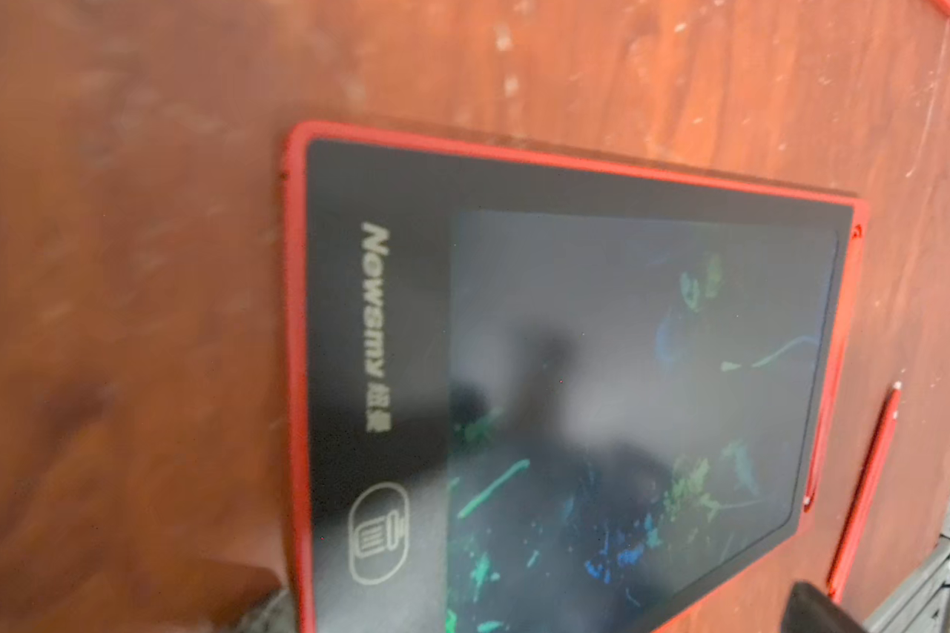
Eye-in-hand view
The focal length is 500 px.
[request] How far does the hand need to go straight ahead to be even with the red stylus?
A) 0.040 m B) 0.126 m C) 0.071 m
[reply] B
[request] Sideways move to line up with the red stylus, please.
A) left 0.165 m B) right 0.165 m
[reply] B
[request] Estimate the left/right move needed to align the gripper with the tablet at 566,331.
[reply] Right 0.005 m
[request] How far must the jaws travel forward to reach the level of the tablet at 566,331?
A) 0.046 m B) 0.031 m C) 0.068 m
[reply] A
